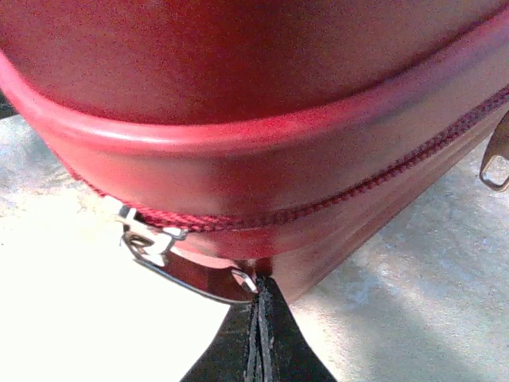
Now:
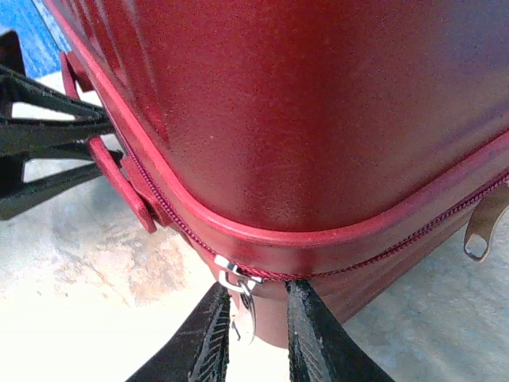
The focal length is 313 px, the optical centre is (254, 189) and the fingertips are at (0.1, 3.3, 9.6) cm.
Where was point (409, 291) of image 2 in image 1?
[390, 225]
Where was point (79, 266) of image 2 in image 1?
[17, 212]
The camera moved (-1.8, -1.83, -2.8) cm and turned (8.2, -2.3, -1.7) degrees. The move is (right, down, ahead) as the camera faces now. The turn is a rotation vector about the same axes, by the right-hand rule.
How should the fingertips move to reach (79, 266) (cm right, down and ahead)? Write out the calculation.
In image 1: (17, 212)
Lens distortion: small
Without the rotation = (17, 212) rotated by (-8.2, 2.3, 1.7) degrees = (31, 250)
Disparity in x = 31 − 79 = -48 px
Pixels from centre = 31 − 254 = -223 px
Depth = (focal length × move right − pixels from centre × move ahead) / disparity = (313 × (-1.8) − (-223) × (-2.8)) / (-48) = (-563.4 − 624.4) / (-48) = -1187.8 / (-48) = 24.7 cm
Right of the camera ≈ -13.9 cm
Down from the camera ≈ 6.2 cm
From the fingertips = (right, down, depth) − fingertips = (-13.9, 6.2, 24.7) − (0.1, 3.3, 9.6) = (-14.0, 2.9, 15.1) cm
Is that point where the fingertips would close? no
